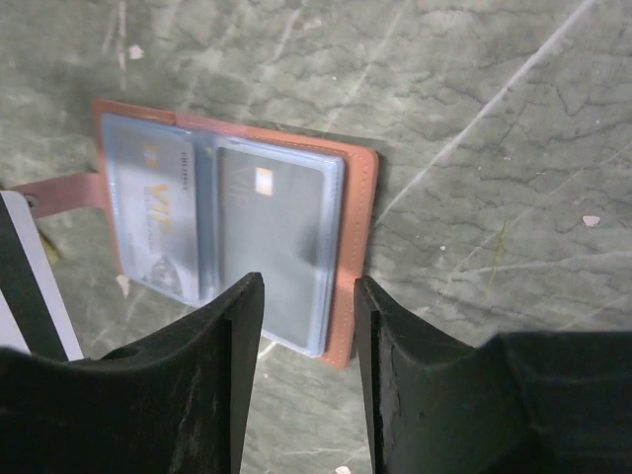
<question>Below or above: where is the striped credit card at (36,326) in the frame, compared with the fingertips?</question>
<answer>Below</answer>
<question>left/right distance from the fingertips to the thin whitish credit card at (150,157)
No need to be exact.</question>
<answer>Left: 82 mm</answer>
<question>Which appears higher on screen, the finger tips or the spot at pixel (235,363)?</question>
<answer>The finger tips</answer>
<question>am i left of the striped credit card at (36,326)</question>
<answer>No</answer>
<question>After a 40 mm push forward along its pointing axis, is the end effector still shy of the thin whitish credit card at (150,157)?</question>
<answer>Yes</answer>
